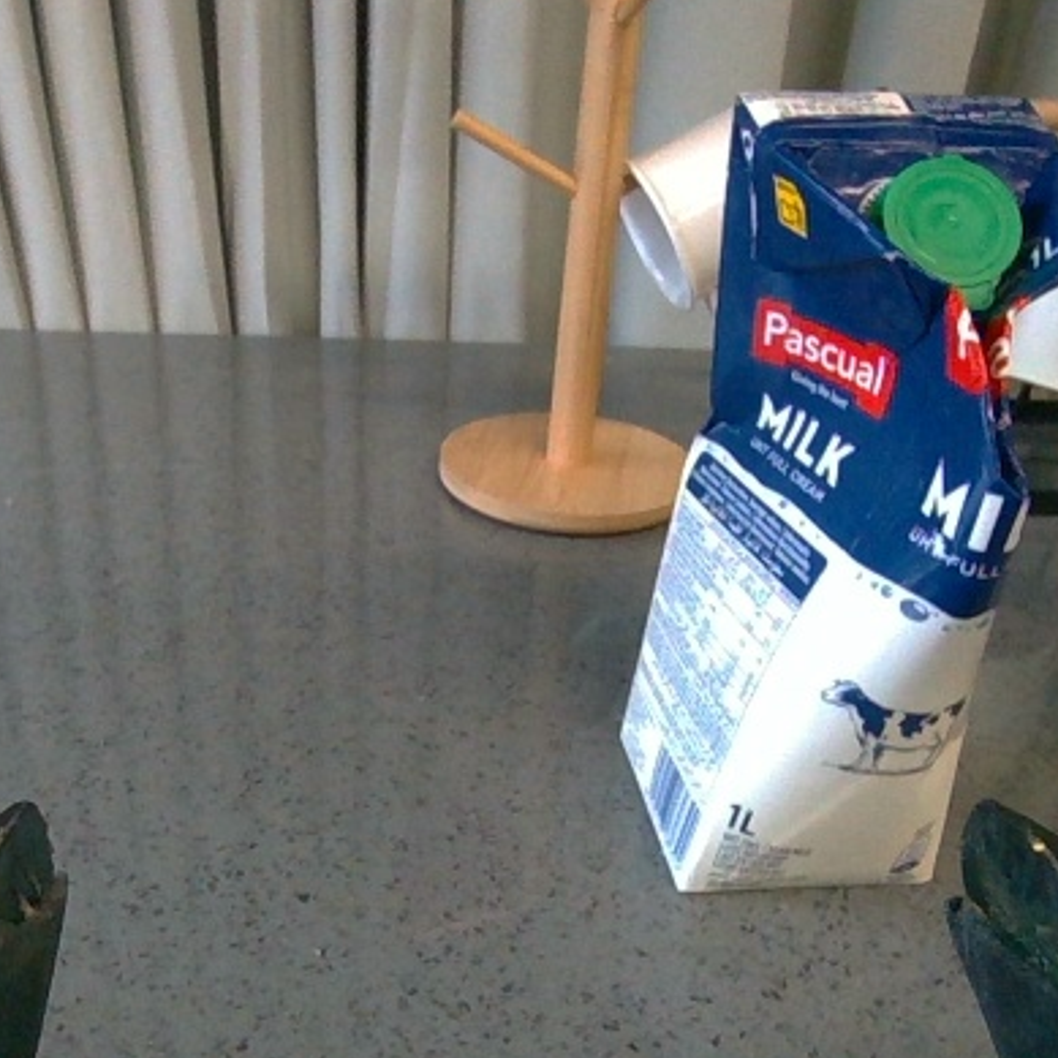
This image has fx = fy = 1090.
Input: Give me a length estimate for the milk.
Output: around 199 mm
